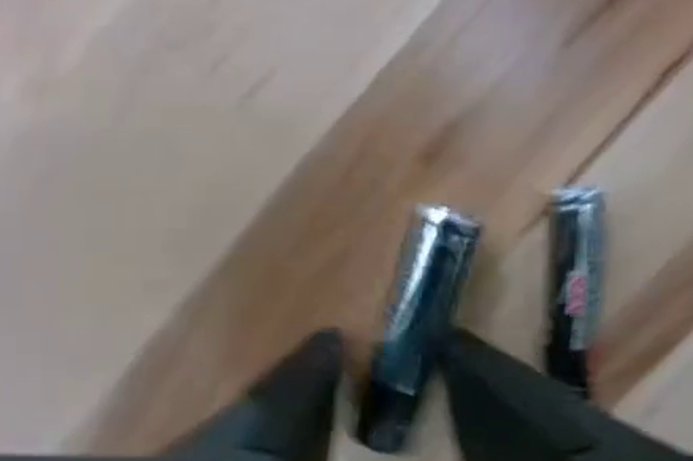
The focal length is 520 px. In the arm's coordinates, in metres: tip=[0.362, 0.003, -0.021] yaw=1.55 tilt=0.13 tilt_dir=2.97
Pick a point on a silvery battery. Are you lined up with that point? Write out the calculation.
Silvery battery: at (417, 292)
Going straight down, the gripper lands at: (397, 353)
Error right in the picture: about 0.003 m
Error up in the picture: about 0.017 m
Picture right, in the arm's axes = (cos(yaw), sin(yaw)) = (cos(1.55), sin(1.55)) = (0.021, 1.000)
Picture up, in the arm's axes = (-sin(yaw), cos(yaw)) = (-1.000, 0.021)
Move = error right * picture right + error up * picture up = 0.003 * (0.021, 1.000) + 0.017 * (-1.000, 0.021) = (-0.017, 0.003) m
Target = tip + move = (0.362, 0.003) + (-0.017, 0.003) = (0.345, 0.006) m
Length of the move = sqrt((-0.017)^2 + 0.003^2) = 0.017 m
Lined up (within 0.02 m)? 0.017 < 0.02, so yes
